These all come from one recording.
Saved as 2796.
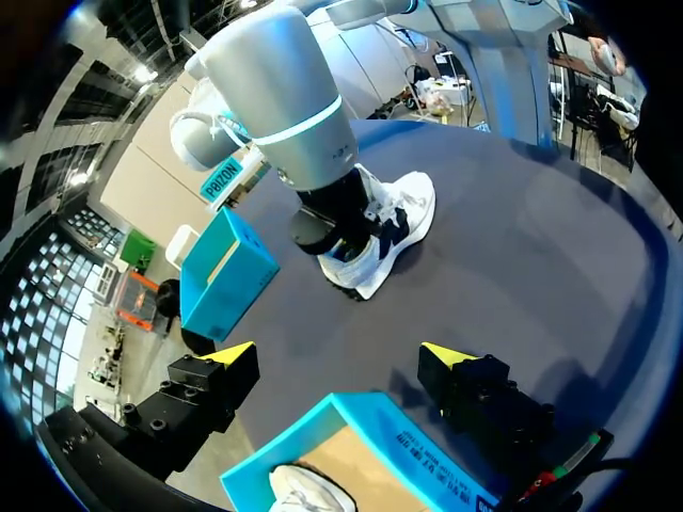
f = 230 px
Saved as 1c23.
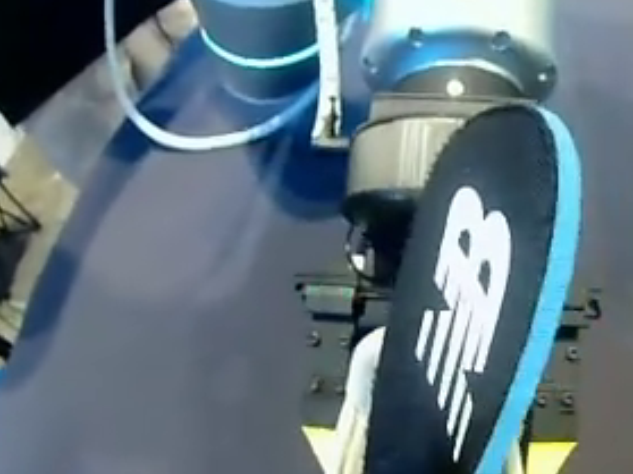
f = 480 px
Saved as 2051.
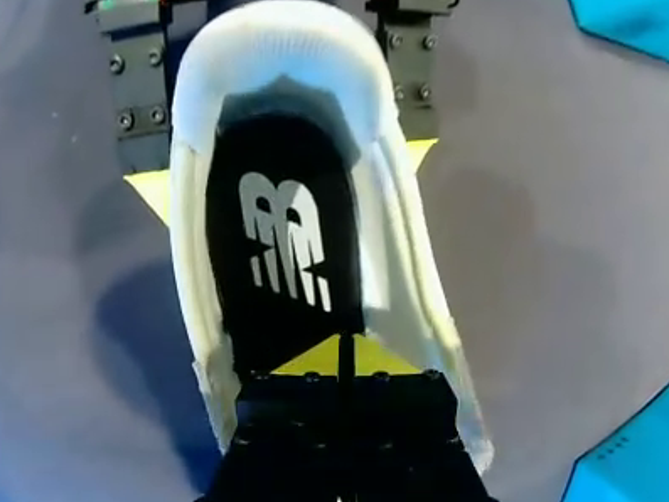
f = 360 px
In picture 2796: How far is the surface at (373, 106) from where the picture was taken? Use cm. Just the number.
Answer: 225.5
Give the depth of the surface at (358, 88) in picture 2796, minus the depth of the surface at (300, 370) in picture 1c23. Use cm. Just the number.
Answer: 174.1
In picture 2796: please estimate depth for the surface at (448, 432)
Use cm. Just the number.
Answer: 22.3
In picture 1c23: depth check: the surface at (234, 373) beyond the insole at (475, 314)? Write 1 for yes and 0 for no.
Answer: 1
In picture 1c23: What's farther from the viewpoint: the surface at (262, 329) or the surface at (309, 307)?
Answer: surface at (262, 329)
